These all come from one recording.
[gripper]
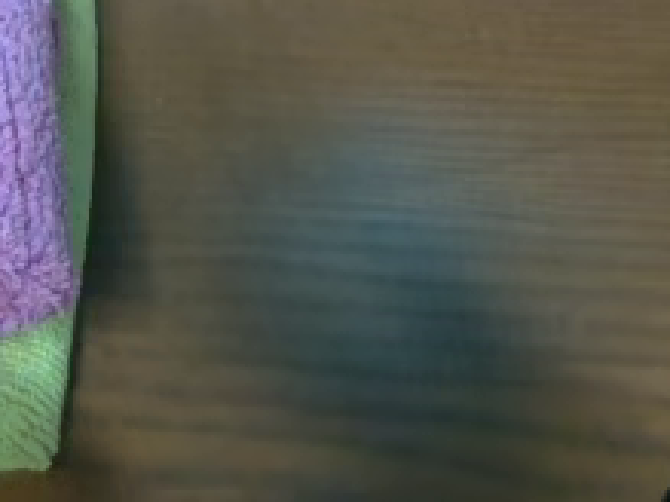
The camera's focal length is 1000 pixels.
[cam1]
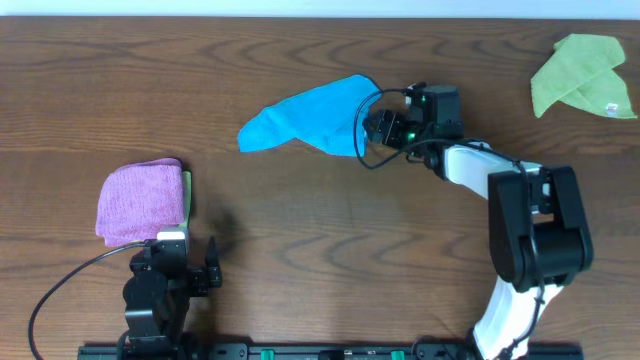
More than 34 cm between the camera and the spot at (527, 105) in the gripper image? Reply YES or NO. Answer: NO
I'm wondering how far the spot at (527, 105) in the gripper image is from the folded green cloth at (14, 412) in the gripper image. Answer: As the crow flies, the folded green cloth at (14, 412) in the gripper image to the spot at (527, 105) in the gripper image is 14.0 cm.
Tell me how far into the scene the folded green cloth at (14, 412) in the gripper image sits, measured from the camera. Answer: The estimated depth of the folded green cloth at (14, 412) in the gripper image from the camera is 18.3 cm.
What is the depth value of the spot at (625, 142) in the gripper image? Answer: From the lens, the spot at (625, 142) in the gripper image is about 24.5 cm away.
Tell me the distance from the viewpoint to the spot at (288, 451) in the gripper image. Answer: From the look of it, the spot at (288, 451) in the gripper image is 20.0 cm from the camera.
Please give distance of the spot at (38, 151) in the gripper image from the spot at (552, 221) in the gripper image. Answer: The actual distance between the spot at (38, 151) in the gripper image and the spot at (552, 221) in the gripper image is close to 12.1 cm.
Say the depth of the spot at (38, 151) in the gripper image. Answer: From the look of it, the spot at (38, 151) in the gripper image is 16.1 cm from the camera.
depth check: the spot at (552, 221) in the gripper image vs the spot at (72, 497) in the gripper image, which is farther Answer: As for the spot at (552, 221) in the gripper image and the spot at (72, 497) in the gripper image, the farther away is the spot at (552, 221) in the gripper image.
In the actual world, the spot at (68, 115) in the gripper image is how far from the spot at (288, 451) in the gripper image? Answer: Measured point to point, the spot at (68, 115) in the gripper image and the spot at (288, 451) in the gripper image are 8.8 cm apart.
